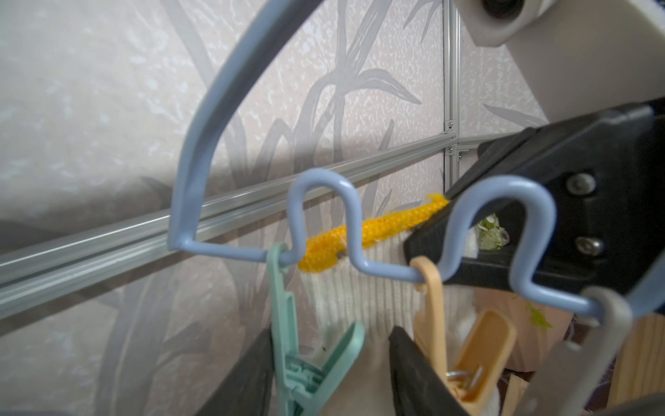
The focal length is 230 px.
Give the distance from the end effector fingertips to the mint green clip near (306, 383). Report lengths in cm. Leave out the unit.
1.7
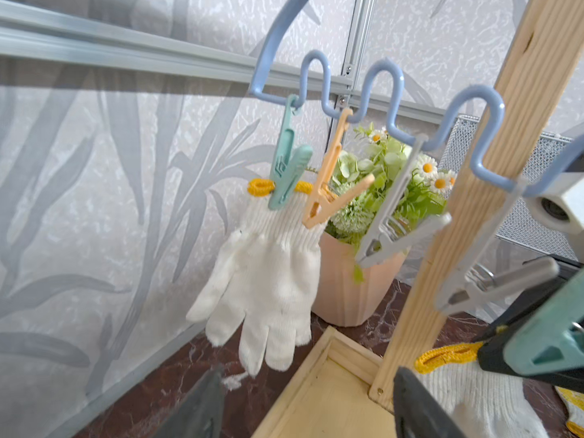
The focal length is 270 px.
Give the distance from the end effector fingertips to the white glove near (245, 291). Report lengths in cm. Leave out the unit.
17.1
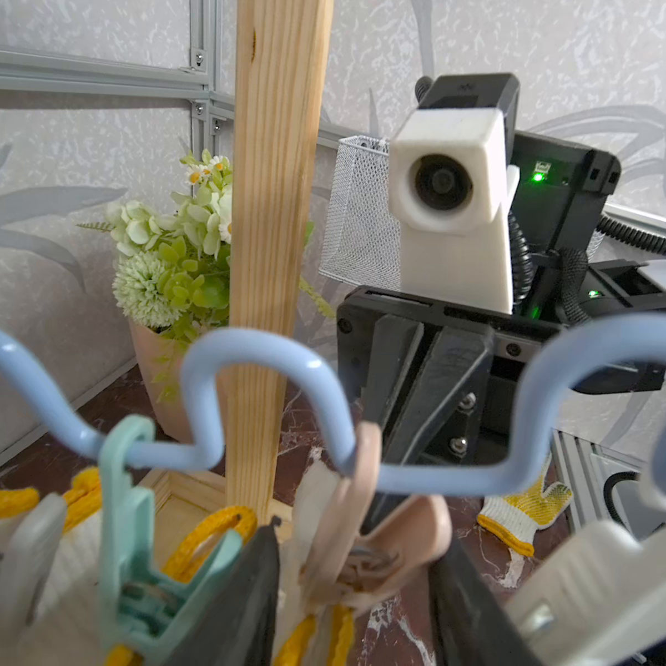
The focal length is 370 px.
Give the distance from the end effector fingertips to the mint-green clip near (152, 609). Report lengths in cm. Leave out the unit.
4.7
